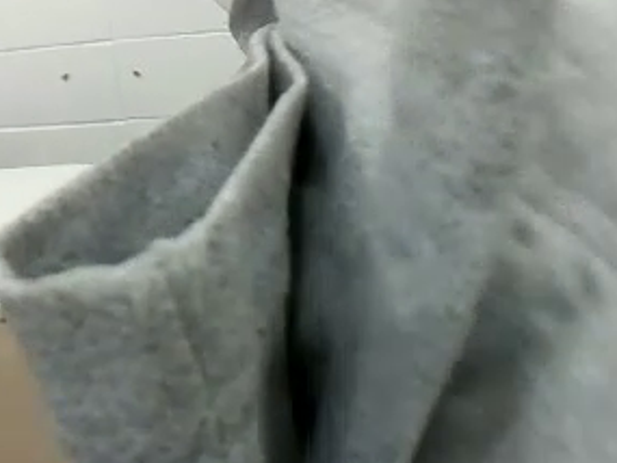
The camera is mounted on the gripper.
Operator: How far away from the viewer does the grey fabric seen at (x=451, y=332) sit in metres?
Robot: 0.068 meters
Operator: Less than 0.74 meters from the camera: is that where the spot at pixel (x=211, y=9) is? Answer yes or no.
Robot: No
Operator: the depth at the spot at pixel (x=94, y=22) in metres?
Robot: 1.617 meters
